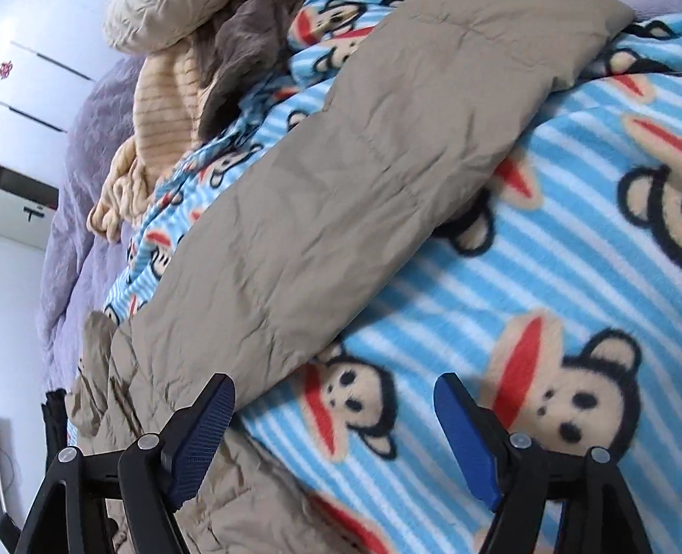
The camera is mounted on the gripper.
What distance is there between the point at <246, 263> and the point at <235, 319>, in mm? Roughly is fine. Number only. 36
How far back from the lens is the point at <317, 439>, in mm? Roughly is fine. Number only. 169
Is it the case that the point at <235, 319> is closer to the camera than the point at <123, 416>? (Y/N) Y.
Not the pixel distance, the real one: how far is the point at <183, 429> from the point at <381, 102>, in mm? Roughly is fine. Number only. 187
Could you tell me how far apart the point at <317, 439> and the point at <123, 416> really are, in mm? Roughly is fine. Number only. 254
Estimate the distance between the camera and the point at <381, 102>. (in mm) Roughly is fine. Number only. 164
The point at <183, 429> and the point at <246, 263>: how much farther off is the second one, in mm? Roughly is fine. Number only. 116
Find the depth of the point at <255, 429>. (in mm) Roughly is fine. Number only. 195
